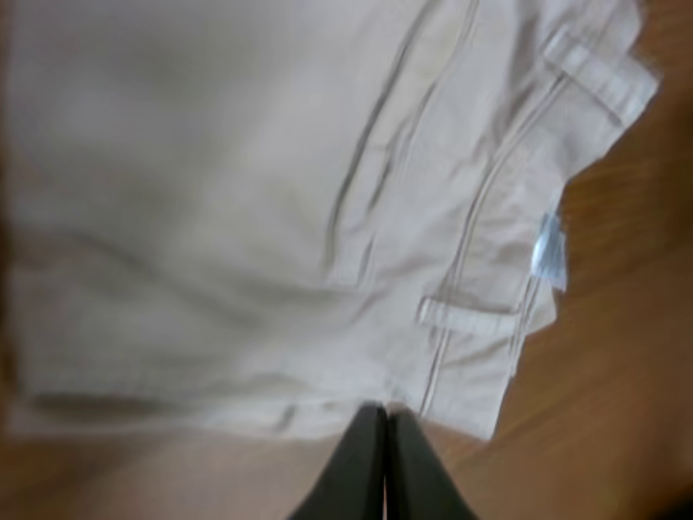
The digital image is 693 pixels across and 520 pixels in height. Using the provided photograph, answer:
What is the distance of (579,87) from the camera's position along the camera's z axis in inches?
10.29

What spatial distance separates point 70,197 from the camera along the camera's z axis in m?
0.206

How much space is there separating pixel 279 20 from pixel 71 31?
0.264 ft

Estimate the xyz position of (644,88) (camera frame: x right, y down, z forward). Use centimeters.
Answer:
(18.6, -10.7, 27.5)

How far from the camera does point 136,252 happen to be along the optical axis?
0.721ft

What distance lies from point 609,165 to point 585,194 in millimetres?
25

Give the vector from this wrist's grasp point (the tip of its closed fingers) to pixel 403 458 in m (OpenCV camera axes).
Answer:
(0.001, -0.003, -0.022)

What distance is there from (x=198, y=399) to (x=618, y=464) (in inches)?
14.07

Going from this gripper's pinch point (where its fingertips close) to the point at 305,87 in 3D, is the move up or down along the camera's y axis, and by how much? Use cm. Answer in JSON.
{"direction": "up", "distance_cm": 11.4}

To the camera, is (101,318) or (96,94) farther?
(101,318)

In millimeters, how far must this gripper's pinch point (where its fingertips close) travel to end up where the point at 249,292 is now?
157

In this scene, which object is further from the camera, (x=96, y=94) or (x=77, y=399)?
(x=77, y=399)

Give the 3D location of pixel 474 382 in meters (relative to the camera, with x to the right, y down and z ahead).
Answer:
(0.085, 0.081, 0.303)

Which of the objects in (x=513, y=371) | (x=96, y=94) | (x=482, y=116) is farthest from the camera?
(x=513, y=371)

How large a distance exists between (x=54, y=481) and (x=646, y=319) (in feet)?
1.286

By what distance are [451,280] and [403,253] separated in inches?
1.47

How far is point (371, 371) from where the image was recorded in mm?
277

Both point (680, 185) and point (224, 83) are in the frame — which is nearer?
point (224, 83)

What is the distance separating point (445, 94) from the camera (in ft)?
0.791

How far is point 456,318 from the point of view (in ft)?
0.934

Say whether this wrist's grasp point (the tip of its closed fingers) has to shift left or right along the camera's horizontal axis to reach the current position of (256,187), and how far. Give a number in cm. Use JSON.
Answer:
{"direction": "left", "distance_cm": 5.0}

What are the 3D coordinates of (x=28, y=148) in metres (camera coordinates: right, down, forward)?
(-0.125, -0.044, 0.196)

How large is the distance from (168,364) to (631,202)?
0.303 m

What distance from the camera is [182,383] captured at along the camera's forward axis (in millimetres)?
244

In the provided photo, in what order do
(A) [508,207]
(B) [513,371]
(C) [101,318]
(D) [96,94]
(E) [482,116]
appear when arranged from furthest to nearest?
(B) [513,371] > (A) [508,207] > (E) [482,116] > (C) [101,318] > (D) [96,94]

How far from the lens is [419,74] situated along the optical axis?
0.767 feet

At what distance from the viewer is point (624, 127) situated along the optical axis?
27.9 cm
